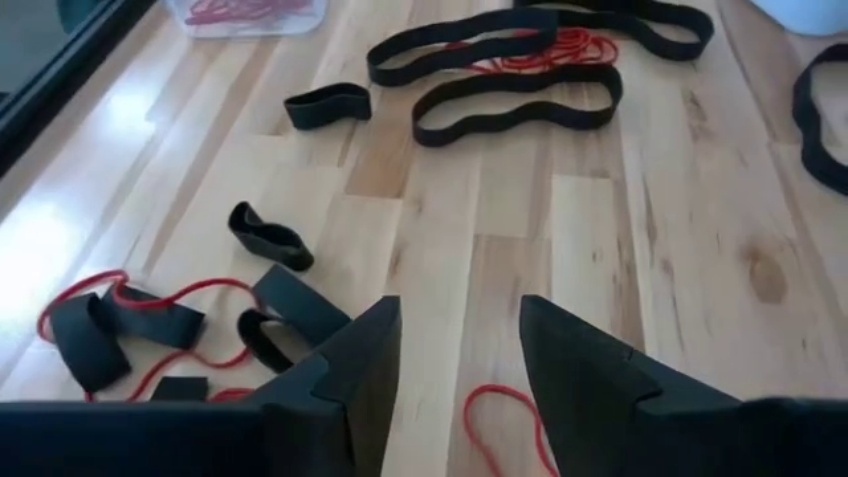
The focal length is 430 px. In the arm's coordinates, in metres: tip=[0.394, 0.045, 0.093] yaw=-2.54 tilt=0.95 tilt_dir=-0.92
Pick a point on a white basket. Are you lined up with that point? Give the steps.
White basket: at (281, 21)
Where the gripper would land if lowered vertically: (466, 412)
Offset right in the picture: about -0.134 m
Offset up in the picture: about 0.302 m
Picture right, in the arm's axes = (cos(yaw), sin(yaw)) = (cos(-2.54), sin(-2.54)) = (-0.824, -0.566)
Picture up, in the arm's axes = (-sin(yaw), cos(yaw)) = (0.566, -0.824)
Move = offset right * picture right + offset up * picture up = -0.134 * (-0.824, -0.566) + 0.302 * (0.566, -0.824) = (0.281, -0.173) m
New position = tip + move = (0.394, 0.045) + (0.281, -0.173) = (0.675, -0.128) m
Distance to move = sqrt(0.281^2 + (-0.173)^2) = 0.330 m
Lined up (within 0.02 m)? 0.330 >= 0.02, so no
